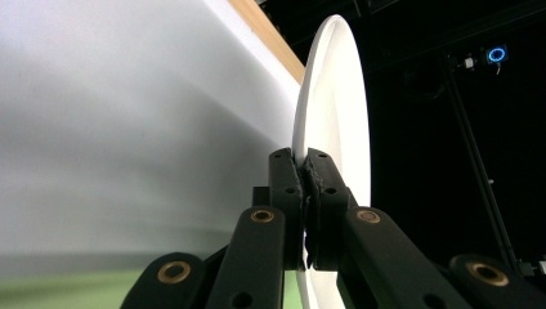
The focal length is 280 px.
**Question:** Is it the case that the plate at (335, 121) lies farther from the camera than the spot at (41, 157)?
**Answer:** yes

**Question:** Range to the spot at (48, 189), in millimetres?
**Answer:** 112 millimetres.

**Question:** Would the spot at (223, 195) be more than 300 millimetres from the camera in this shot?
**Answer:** no

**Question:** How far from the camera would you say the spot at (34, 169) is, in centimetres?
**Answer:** About 10.9 centimetres.

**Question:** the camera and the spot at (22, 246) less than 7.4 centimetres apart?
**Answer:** no

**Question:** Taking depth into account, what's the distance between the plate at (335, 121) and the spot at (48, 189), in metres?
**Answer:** 0.186 metres or so.

